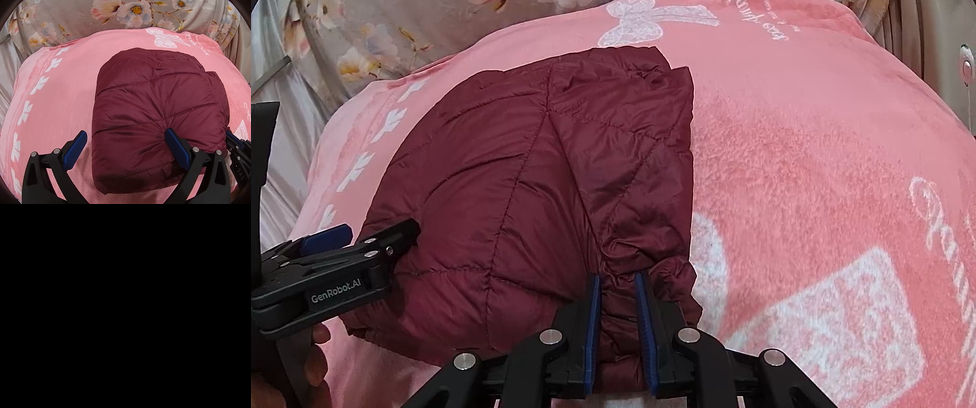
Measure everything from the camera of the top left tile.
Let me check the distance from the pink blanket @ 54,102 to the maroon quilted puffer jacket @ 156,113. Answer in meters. 0.266 meters
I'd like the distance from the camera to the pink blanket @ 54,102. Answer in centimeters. 22.5 centimeters
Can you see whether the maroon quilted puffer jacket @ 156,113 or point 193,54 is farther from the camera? point 193,54
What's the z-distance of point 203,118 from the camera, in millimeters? 95 millimeters
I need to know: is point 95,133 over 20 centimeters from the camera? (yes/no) no
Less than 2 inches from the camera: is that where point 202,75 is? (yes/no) no
